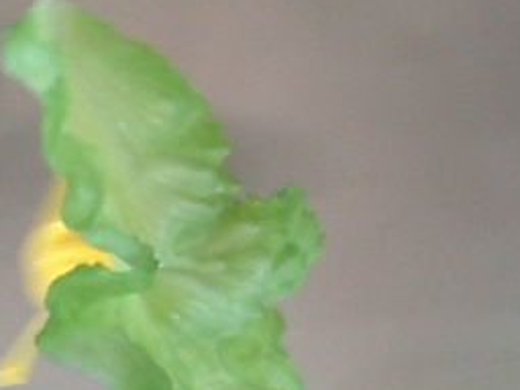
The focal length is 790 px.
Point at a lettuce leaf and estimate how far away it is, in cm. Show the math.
Pixel: (178, 325)
Endpoints: (77, 268), (321, 237)
Size in the image = sqrt((321 - 77)**2 + (268 - 237)**2) = 246 px
Physical size ~ 5.5 cm
Distance from the camera = focal length * physical size / size in the image = 790 * 5.5 / 246 = 17.7 cm
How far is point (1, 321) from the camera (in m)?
0.530
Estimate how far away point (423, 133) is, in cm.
44.3
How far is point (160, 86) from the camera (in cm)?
16.6
